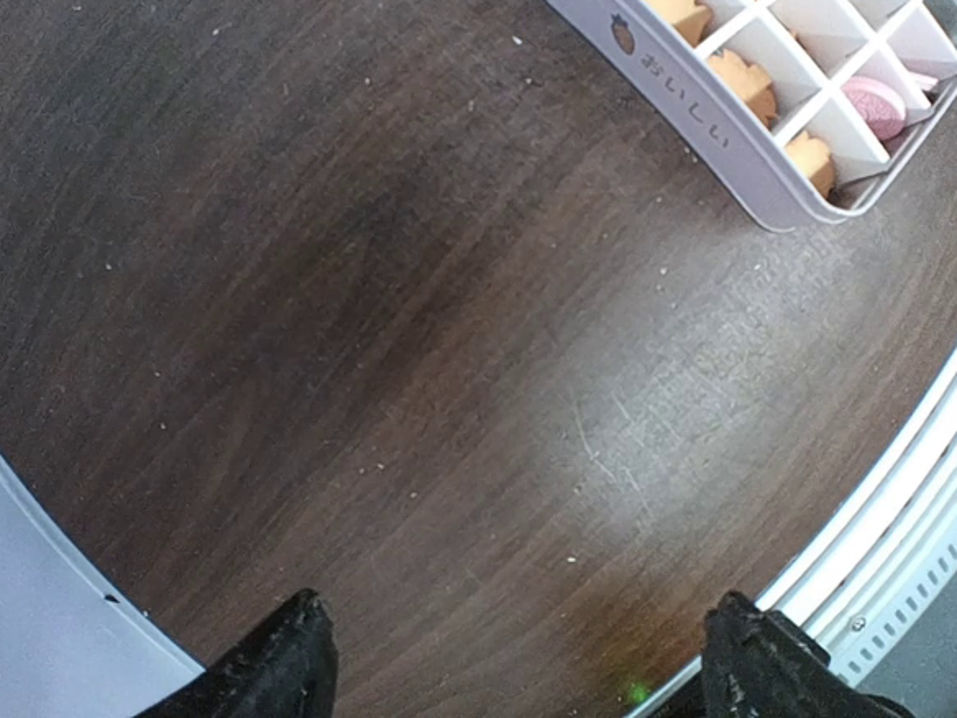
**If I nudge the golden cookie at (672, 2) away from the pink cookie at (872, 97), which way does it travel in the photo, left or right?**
Left

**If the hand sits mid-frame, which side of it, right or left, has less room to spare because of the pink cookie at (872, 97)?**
Right

